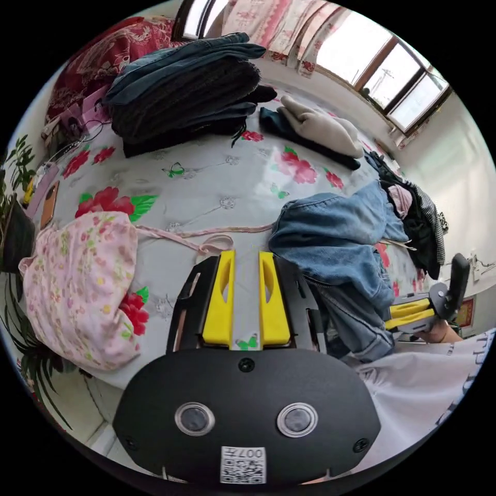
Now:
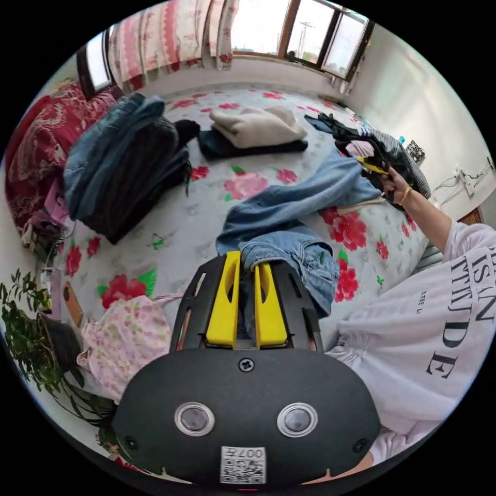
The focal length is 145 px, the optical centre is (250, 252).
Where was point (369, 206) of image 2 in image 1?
[395, 246]
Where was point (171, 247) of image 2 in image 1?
[190, 181]
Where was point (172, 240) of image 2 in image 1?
[195, 175]
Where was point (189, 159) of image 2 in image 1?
[247, 122]
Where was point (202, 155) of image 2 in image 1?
[259, 125]
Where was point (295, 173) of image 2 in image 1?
[342, 182]
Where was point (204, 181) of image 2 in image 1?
[254, 143]
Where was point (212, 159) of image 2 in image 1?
[268, 132]
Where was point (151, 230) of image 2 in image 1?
[175, 158]
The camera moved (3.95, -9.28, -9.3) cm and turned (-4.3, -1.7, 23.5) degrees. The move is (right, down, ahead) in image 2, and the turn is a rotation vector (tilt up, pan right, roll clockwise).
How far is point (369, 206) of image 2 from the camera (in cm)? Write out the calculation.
Same point in image 1: (395, 246)
Lens distortion: too large to triangulate
Estimated depth ~ 48.3 cm
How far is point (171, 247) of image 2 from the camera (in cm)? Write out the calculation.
Same point in image 1: (190, 181)
Lens distortion: too large to triangulate
Estimated depth ~ 35.8 cm
